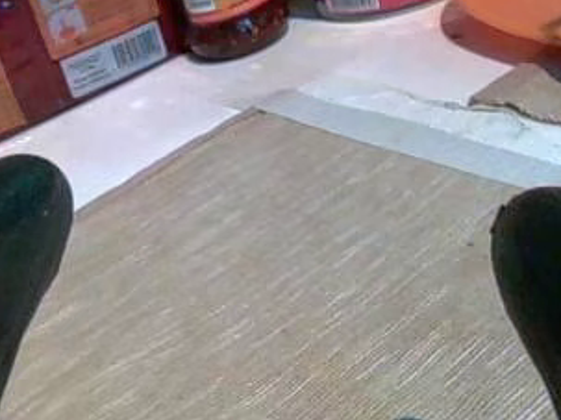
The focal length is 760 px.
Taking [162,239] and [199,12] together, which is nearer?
[162,239]

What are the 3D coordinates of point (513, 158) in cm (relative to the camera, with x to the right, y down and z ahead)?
(7.5, -1.7, 25.0)

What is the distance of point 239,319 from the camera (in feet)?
0.723

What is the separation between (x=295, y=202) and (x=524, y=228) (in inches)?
6.76

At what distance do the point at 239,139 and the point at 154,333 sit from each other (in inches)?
4.61

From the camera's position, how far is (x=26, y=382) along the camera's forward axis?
0.224 meters

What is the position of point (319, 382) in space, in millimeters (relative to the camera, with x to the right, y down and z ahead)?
(9, 43, 191)

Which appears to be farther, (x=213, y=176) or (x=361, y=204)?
(x=213, y=176)

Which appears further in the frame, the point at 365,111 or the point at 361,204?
the point at 365,111

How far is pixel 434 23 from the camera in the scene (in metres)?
0.367

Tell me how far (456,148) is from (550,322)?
17.8 centimetres

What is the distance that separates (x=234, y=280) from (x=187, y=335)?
25 mm

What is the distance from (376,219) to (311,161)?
0.169 feet

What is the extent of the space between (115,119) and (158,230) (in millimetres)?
128

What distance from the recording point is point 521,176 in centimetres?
24.0

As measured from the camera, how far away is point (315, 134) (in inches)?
11.99

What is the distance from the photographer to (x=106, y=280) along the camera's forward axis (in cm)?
25.8

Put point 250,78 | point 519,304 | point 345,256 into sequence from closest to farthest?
point 519,304 → point 345,256 → point 250,78

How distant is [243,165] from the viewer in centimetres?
29.9

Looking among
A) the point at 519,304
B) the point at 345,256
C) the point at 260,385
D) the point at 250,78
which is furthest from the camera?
the point at 250,78

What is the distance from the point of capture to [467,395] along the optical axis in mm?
176

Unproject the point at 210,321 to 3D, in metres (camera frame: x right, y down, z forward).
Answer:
(-0.021, 0.033, 0.223)

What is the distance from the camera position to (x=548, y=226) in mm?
91
